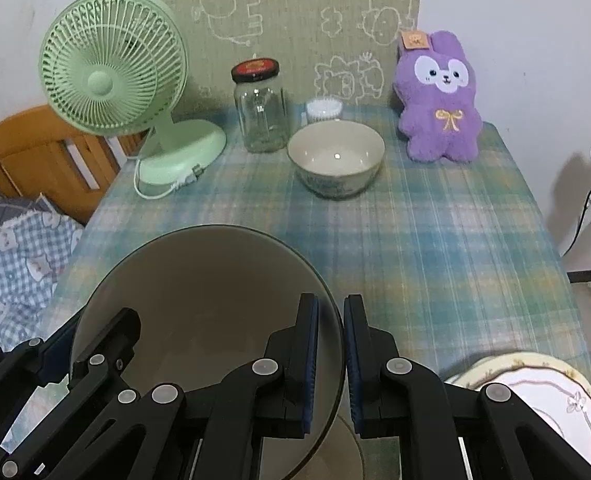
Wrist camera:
Which object lies further away from the lens, the green fan at (114, 74) or the purple plush at (440, 100)? The purple plush
How much is the distance from the white cup at (324, 109) to the green fan at (114, 74)? Report lengths in centimetres. 30.0 centimetres
Which has the larger distance to the camera, the tablecloth at (455, 230) or the white cup at (324, 109)? The white cup
How much extra distance from the camera does the point at (246, 135) have compared with the plate at (560, 402)? Report lengths in centimetres. 29.6 centimetres
Out of the point at (278, 14) and the point at (554, 403), which is closer in? The point at (554, 403)
Which one's further back, the point at (394, 126) or the small bowl at (335, 157)? The point at (394, 126)
